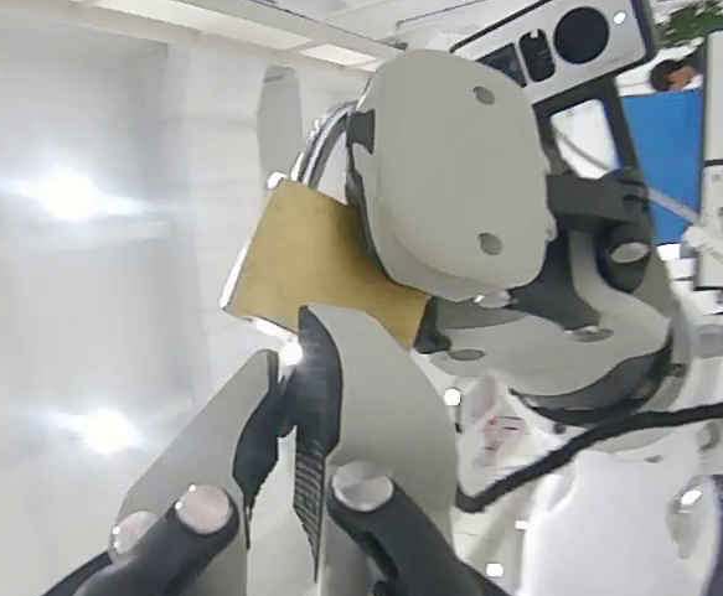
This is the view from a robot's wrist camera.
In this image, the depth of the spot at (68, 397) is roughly 331 cm.
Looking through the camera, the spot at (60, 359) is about 327 cm away.
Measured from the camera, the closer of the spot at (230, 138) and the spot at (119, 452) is the spot at (119, 452).
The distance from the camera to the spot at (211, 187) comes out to 432 cm.
